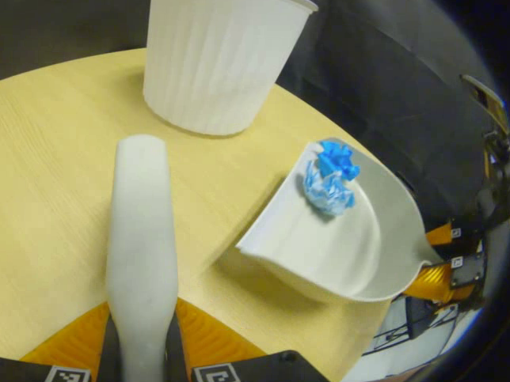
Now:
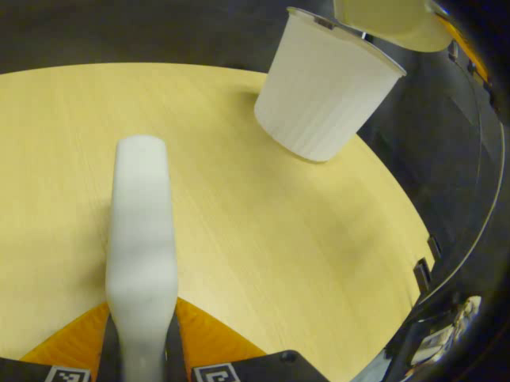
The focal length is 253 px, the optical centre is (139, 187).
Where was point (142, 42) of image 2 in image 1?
[0, 54]
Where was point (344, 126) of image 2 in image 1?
[256, 80]
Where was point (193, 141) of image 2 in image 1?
[64, 158]
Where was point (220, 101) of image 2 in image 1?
[103, 94]
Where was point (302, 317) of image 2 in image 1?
hidden
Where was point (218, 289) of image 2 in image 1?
hidden
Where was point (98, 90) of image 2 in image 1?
out of view
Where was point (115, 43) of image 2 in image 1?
out of view
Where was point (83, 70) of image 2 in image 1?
out of view
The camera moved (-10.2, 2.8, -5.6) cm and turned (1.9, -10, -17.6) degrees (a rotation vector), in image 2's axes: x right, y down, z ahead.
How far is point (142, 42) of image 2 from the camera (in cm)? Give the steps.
In image 1: (0, 54)
Lens distortion: too large to triangulate
Estimated depth ≈ 44.3 cm
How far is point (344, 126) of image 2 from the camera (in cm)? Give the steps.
In image 1: (256, 80)
Lens distortion: too large to triangulate
Estimated depth ≈ 29.5 cm
